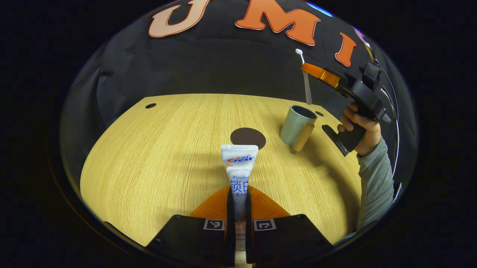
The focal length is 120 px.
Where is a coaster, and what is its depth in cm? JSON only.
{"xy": [248, 138], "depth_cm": 31.6}
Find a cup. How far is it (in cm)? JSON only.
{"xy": [298, 124], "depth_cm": 25.8}
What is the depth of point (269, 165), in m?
0.25
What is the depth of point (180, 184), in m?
0.19
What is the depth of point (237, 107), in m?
0.46
